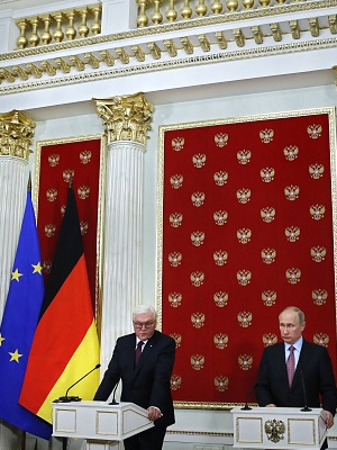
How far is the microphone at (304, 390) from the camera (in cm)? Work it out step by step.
Edge pixels: (299, 368), (308, 411)
True size across the line of sight: about 26.2 cm
Size in pixels = sqrt((308 - 299)^2 + (411 - 368)^2) = 44 px
Focal length: about 630 px
Distance from the camera = focal length * true size / size in pixels = 630 * 26.2 / 44 = 375.1 cm
